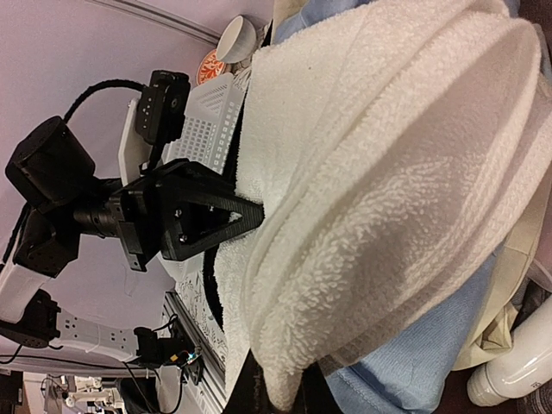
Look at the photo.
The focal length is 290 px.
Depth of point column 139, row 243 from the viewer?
Approx. 19.4 cm

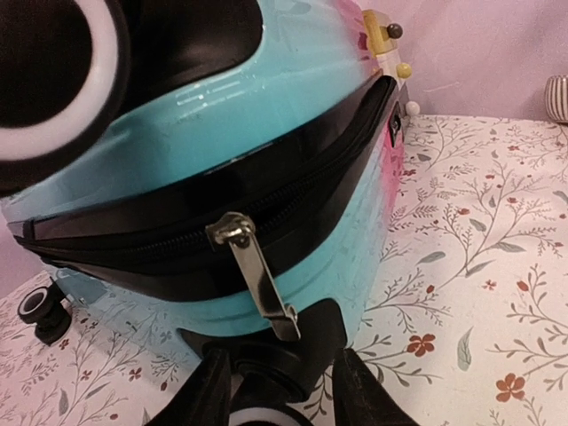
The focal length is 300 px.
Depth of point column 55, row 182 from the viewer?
Approx. 11.3 cm

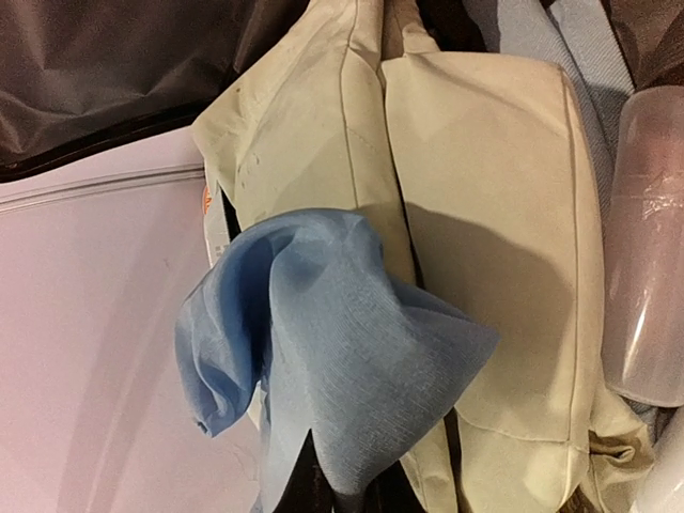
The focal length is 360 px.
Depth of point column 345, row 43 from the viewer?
Approx. 13.8 cm

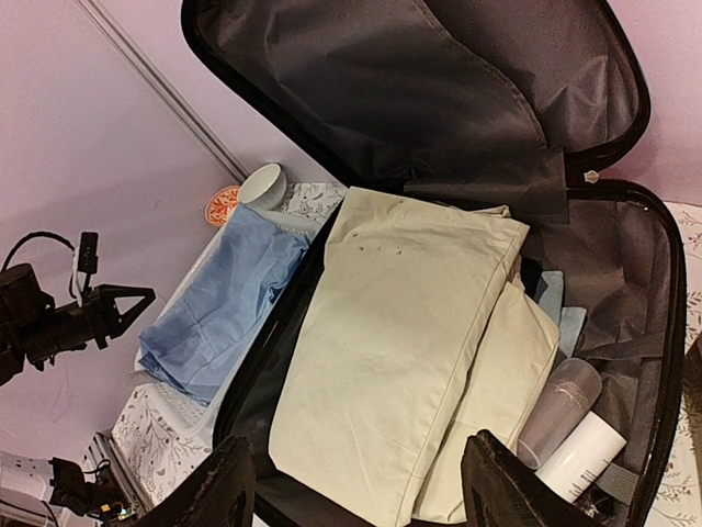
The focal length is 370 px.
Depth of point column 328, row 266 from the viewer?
Approx. 43.7 cm

